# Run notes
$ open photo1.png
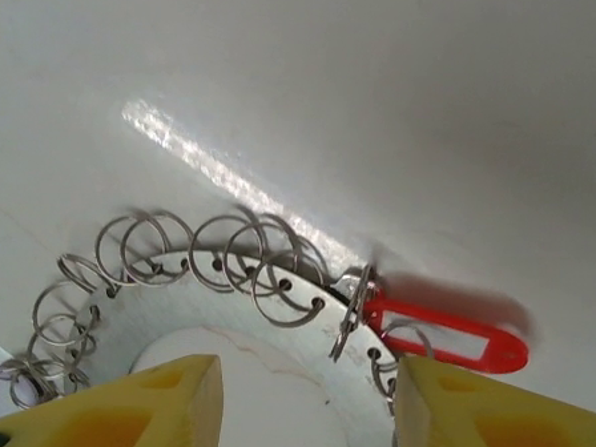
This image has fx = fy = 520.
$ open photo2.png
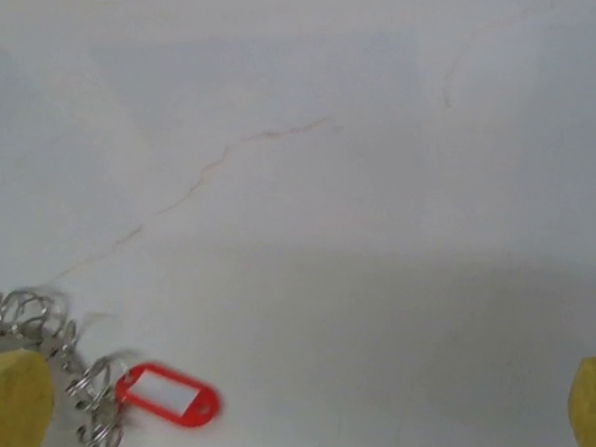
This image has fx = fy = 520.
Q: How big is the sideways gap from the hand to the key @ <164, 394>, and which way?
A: left: 6.4 centimeters
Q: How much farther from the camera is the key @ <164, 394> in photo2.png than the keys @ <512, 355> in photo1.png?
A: 8.6 centimeters
